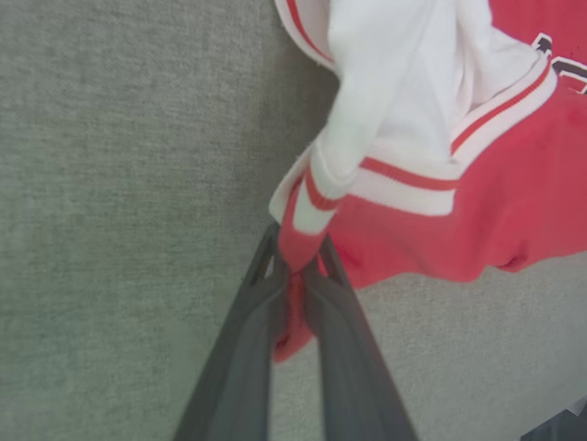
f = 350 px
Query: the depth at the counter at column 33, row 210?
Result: About 93 mm from the camera.
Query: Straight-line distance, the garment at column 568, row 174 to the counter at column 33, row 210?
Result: ~237 mm
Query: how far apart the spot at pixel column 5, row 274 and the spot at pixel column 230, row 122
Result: The distance is about 74 mm.
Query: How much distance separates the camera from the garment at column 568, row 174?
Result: Its depth is about 179 mm.
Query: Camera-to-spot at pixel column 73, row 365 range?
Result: 105 mm, roughly.
